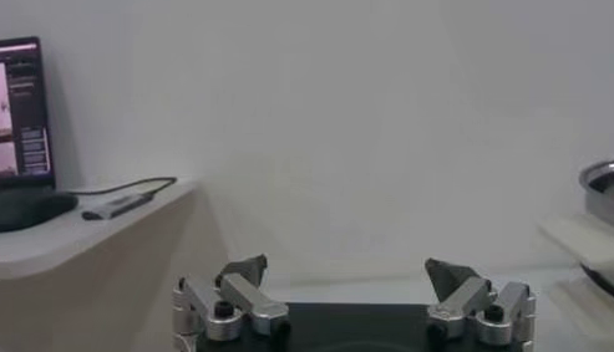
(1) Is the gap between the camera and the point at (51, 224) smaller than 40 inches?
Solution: yes
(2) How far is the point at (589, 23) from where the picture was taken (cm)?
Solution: 57
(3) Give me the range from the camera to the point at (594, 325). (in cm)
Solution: 29
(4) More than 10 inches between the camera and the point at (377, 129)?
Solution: yes
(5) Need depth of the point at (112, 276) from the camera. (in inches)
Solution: 30
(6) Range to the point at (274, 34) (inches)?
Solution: 25
